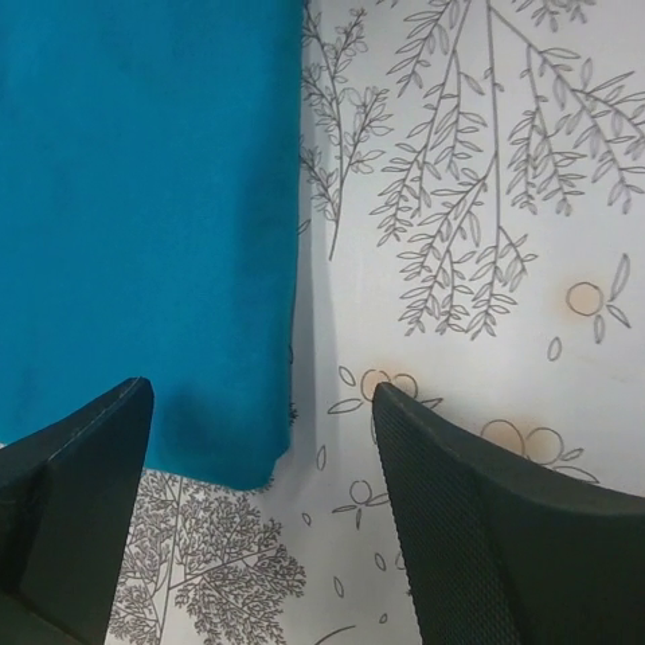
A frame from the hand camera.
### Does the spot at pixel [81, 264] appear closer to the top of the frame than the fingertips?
yes

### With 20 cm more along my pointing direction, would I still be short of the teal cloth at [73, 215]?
no

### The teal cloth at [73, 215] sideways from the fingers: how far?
left 6.9 cm

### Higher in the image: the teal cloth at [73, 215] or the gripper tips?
the teal cloth at [73, 215]

